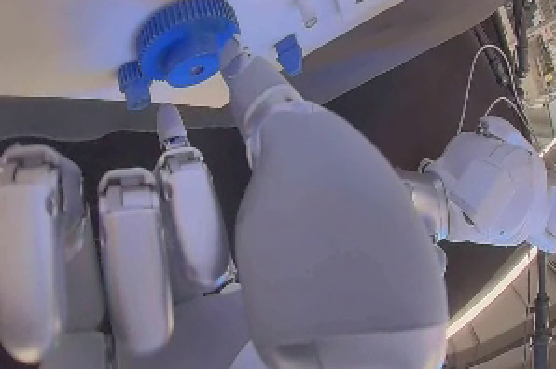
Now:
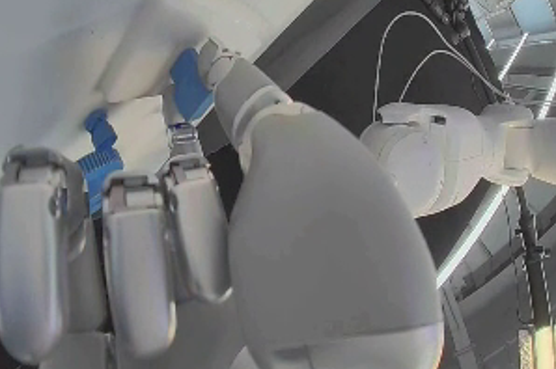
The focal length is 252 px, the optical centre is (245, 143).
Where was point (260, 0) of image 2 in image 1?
out of view
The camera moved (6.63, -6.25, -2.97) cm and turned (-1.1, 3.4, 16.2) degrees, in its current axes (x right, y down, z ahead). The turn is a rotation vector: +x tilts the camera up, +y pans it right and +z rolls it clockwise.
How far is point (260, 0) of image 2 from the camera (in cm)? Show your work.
In image 1: out of view, so can't triangulate
Depth by eye: about 13.9 cm
